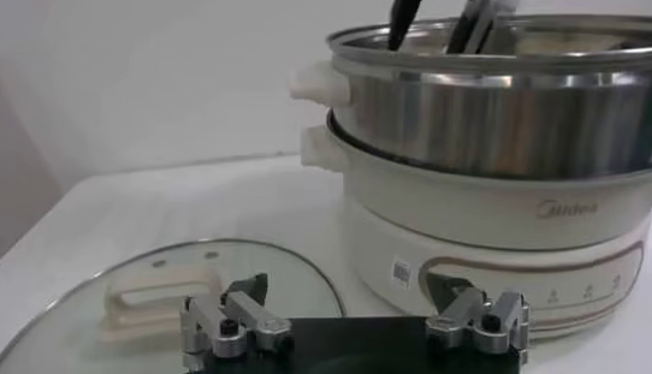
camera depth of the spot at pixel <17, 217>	681 millimeters
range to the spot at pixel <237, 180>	609 millimeters
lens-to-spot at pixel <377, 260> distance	337 millimeters
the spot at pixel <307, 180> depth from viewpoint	595 millimeters
